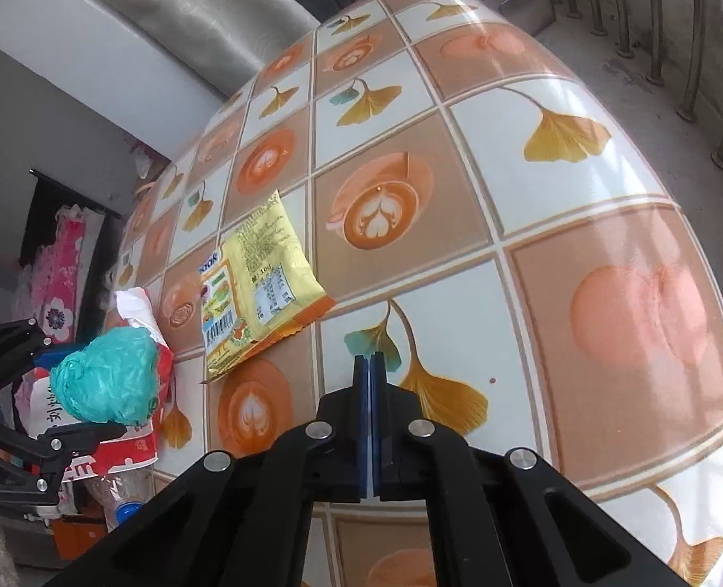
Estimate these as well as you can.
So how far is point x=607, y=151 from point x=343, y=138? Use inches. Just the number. 6.5
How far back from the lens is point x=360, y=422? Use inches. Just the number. 3.4
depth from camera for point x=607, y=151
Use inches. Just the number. 4.3
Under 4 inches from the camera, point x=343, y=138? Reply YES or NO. NO
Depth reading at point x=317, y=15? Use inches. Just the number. 22.0
